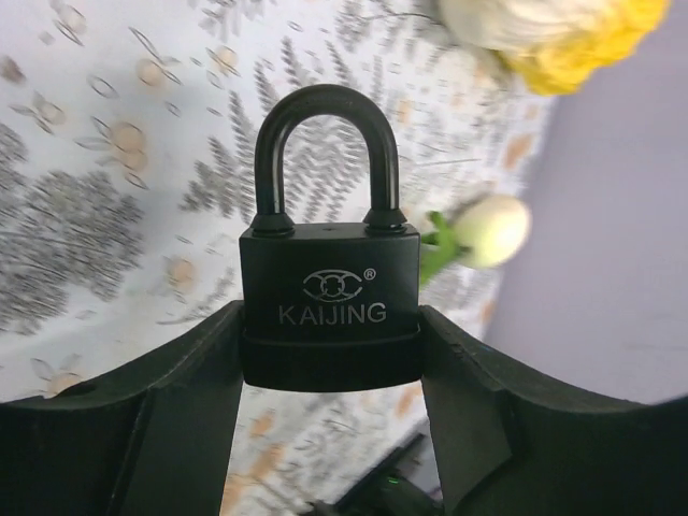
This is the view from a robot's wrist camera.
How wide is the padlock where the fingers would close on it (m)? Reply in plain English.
Just about 0.050 m.
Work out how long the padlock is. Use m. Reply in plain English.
Estimated 0.088 m.
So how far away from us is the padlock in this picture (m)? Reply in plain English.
I'd say 0.118 m.
